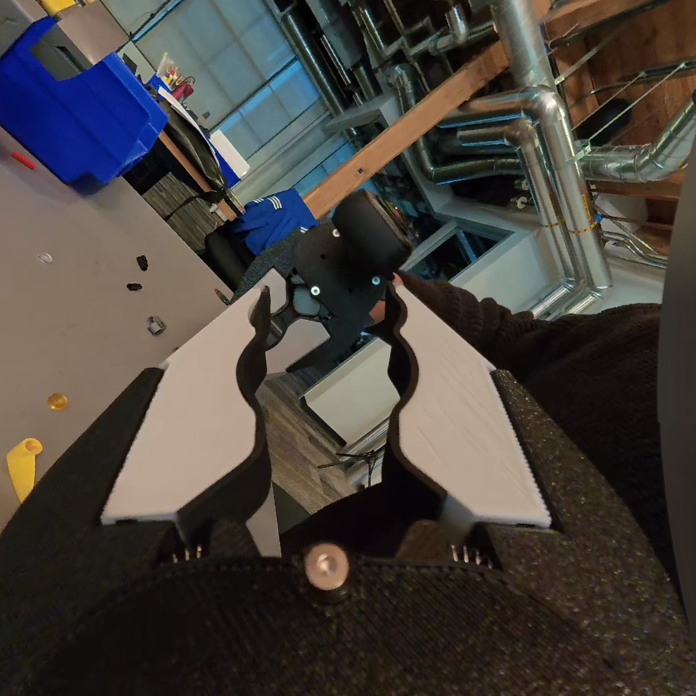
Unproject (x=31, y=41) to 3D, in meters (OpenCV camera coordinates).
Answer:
(-0.244, -0.236, 0.265)

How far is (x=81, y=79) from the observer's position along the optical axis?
0.285 meters

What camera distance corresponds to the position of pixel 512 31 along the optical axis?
2.206m

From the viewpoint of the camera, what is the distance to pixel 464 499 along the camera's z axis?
67 millimetres

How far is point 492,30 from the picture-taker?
2.481 meters

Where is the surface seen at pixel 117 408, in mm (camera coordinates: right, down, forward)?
(-51, 13, 81)

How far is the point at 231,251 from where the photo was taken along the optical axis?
7.100 feet

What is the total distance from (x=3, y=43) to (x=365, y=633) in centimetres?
31.4

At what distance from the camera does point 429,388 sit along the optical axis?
90 millimetres

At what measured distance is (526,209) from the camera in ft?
11.049

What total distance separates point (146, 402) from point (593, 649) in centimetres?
8.5

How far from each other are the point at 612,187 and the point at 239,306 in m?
3.400

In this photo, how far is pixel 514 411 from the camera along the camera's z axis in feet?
0.278

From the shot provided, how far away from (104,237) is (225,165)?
212.2cm

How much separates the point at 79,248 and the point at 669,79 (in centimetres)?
344.2

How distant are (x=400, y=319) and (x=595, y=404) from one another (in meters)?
0.236

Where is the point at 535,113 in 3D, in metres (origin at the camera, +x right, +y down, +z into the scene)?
(1.117, -1.420, 2.231)

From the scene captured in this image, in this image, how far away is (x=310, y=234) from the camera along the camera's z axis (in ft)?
0.845
